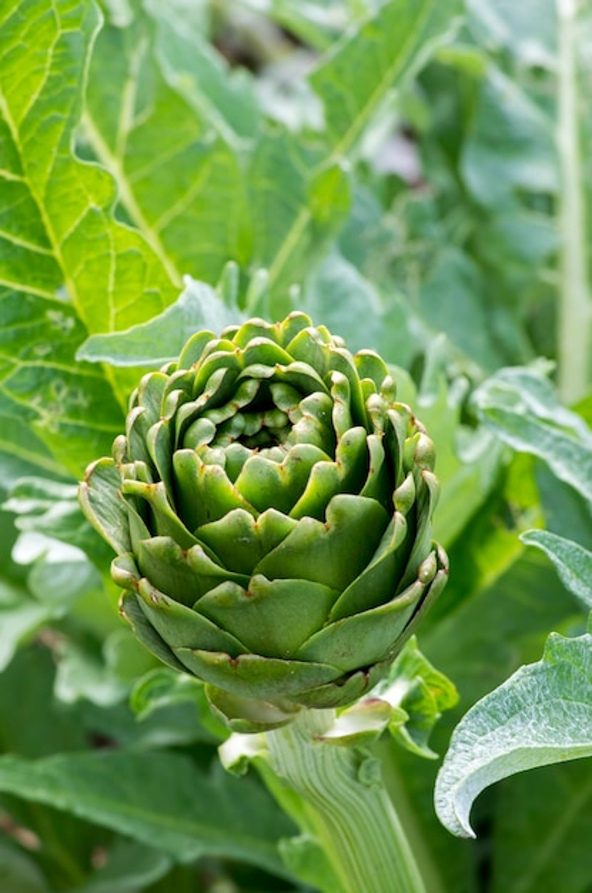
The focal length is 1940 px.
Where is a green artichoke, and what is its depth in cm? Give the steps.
Location: (271, 515)
Opposite edges: (231, 327), (311, 706)
Span in the image = √((311 - 231)² + (706 - 327)²) = 387 px
Real span ≈ 10.0 cm
Distance from the camera = focal length · real span / span in the image = 1940 · 10.0 / 387 = 50.1 cm
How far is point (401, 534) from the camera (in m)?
0.490
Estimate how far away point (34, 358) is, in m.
0.651
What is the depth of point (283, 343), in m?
0.533
